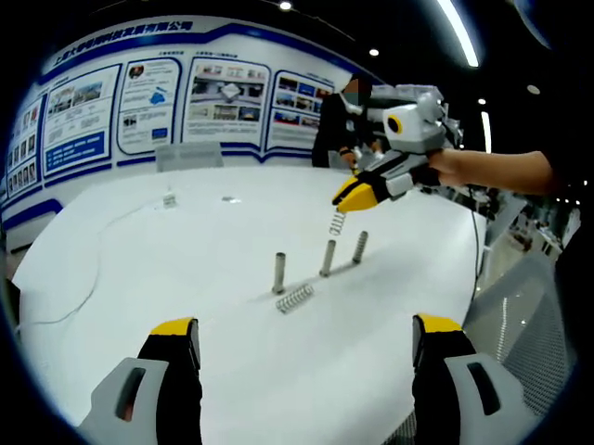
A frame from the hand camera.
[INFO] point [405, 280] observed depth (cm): 29.8
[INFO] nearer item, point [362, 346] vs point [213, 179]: point [362, 346]
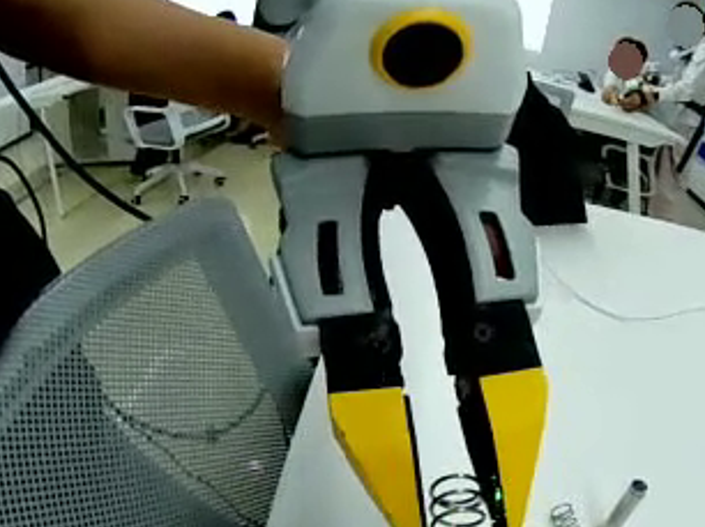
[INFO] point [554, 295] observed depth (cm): 51.2
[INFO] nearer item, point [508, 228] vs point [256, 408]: point [508, 228]
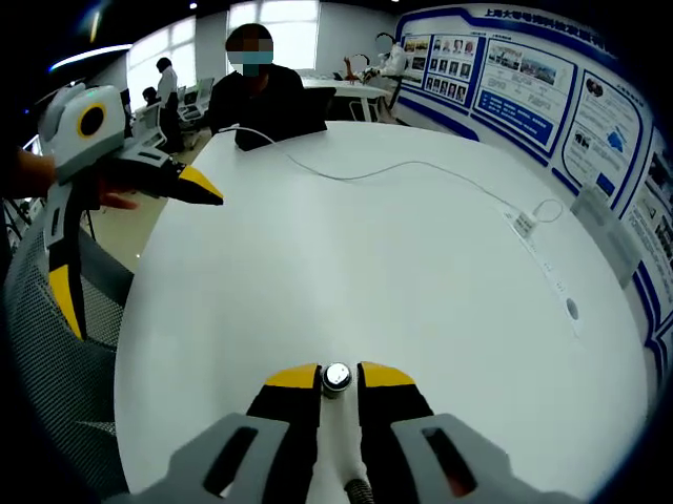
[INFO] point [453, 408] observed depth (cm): 13.1
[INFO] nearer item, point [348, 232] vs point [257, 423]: point [257, 423]
